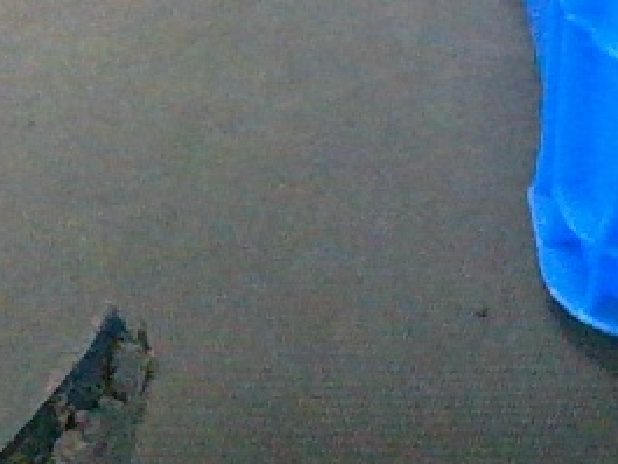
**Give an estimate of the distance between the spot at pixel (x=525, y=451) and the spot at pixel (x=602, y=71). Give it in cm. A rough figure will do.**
10 centimetres

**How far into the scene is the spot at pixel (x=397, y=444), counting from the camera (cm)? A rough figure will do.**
26 centimetres

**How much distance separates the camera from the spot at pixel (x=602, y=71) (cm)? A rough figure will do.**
23 centimetres

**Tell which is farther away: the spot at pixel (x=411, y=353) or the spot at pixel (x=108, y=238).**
the spot at pixel (x=108, y=238)

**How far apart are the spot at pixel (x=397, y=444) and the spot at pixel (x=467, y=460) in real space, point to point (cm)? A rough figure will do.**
2 centimetres

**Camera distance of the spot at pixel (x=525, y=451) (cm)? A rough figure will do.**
25 centimetres

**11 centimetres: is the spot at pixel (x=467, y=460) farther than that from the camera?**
yes

